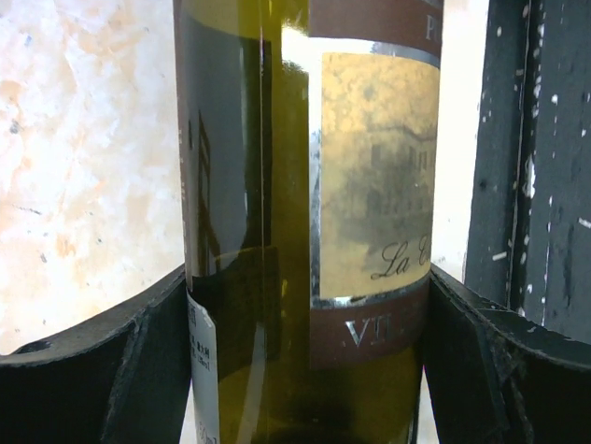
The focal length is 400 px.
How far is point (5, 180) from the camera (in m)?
0.24
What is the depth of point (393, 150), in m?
0.09
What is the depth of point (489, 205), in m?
0.18
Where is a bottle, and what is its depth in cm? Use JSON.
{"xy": [310, 74], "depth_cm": 8.5}
